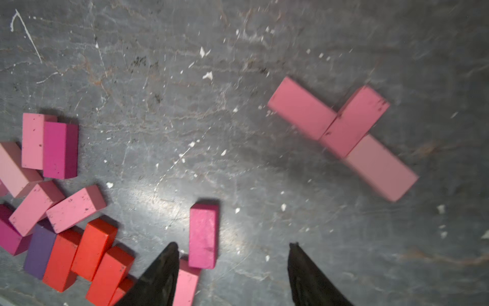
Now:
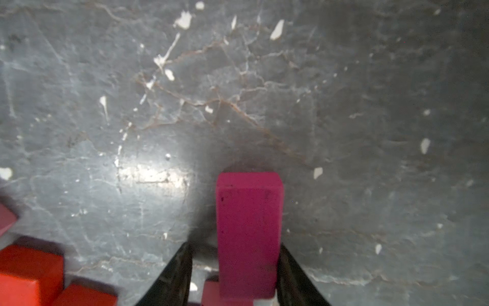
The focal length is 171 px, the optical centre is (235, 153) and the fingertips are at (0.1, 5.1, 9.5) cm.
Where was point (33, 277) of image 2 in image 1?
[107, 232]
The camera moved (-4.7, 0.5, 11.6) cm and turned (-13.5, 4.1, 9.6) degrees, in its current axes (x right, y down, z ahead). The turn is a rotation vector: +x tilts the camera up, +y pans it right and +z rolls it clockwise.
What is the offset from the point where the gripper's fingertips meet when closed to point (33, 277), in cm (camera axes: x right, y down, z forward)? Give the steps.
Same point in image 1: (107, 232)
Lens distortion: small
With the camera's turn undone = (107, 232) rotated by (13.5, -4.1, -9.6) degrees = (111, 210)
Shift in x = 111 − 33 = 78 px
Pixels from centre = 111 − 235 = -124 px
Depth = (focal length × move right − pixels from centre × move ahead) ÷ shift = (171 × (-4.7) − (-124) × 11.6) ÷ 78 = (-803.7 − (-1438.4)) ÷ 78 = 634.7 ÷ 78 = 8.1 cm
Right of the camera ≈ -9.6 cm
Down from the camera ≈ 5.5 cm
From the fingertips = (right, down, depth) − fingertips = (-9.6, 5.5, 8.1) − (0.1, 5.1, 9.5) = (-9.7, 0.4, -1.4) cm
Between the fingers? no
